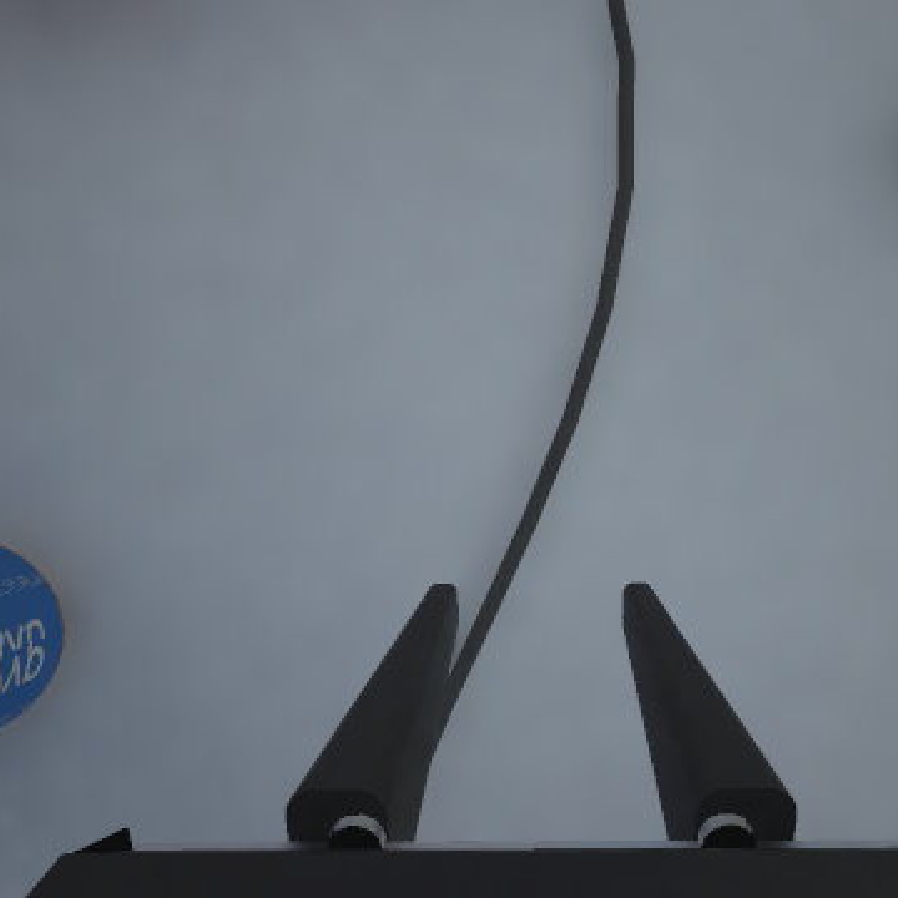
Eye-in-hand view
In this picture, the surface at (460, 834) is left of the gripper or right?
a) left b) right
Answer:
a)
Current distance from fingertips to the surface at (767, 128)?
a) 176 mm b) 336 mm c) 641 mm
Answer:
a)
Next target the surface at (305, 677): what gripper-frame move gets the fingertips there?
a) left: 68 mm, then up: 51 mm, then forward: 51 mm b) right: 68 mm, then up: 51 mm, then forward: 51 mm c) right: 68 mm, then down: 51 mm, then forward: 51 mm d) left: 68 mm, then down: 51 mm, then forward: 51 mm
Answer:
d)
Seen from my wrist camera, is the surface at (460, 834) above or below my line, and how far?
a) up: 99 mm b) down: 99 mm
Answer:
b)
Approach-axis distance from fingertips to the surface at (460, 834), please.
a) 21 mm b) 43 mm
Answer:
b)
